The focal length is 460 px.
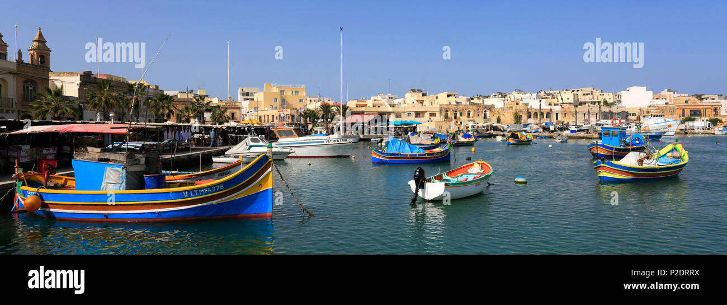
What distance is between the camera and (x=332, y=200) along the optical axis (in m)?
23.3

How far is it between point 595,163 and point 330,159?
24.1 m

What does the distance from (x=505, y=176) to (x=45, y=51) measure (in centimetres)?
4277

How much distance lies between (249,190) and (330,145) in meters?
28.6

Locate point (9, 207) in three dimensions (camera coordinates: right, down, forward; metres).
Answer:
(-14.75, 2.28, 19.31)

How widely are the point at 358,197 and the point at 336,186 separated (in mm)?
4226

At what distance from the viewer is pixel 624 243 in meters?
15.4

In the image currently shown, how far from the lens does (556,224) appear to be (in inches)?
710

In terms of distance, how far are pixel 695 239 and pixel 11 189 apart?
26.1 metres

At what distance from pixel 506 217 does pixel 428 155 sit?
23101mm

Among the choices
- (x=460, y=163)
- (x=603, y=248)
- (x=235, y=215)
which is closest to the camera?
(x=603, y=248)

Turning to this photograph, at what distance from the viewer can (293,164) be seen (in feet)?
136

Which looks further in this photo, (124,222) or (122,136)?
(122,136)

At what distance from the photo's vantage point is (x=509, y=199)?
23625 millimetres

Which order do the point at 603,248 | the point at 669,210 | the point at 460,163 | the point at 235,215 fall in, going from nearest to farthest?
the point at 603,248
the point at 235,215
the point at 669,210
the point at 460,163

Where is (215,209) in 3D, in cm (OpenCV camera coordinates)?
(-553, 212, 1725)

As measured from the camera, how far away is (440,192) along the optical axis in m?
21.7

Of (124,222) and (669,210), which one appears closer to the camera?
(124,222)

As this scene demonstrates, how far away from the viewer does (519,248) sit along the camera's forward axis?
14.7m

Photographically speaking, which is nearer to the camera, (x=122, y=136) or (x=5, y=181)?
(x=5, y=181)

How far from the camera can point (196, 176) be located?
20.7m

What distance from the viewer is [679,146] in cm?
3397

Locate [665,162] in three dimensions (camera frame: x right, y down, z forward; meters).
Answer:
(20.88, 0.66, 32.00)
